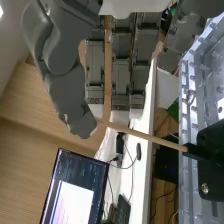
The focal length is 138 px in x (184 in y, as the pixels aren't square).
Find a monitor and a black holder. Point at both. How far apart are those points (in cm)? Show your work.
Monitor: at (75, 185), depth ≈ 80.3 cm
Black holder: at (202, 152), depth ≈ 15.8 cm
Gap in the image plane ≈ 43.9 cm
Depth gap = 80.3 − 15.8 = 64.5 cm
Distance = √(gap in the image plane² + depth gap²) = √(43.9² + 64.5²) = 78.0 cm
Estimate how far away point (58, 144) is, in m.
2.468
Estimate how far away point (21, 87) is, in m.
2.557
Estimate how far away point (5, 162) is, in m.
2.281
